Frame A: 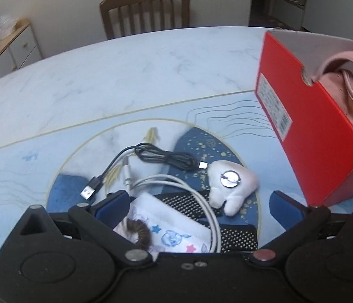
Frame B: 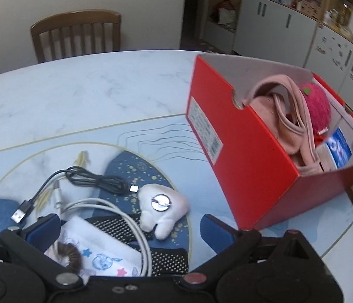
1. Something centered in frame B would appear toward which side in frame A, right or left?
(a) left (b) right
b
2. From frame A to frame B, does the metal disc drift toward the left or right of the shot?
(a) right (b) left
b
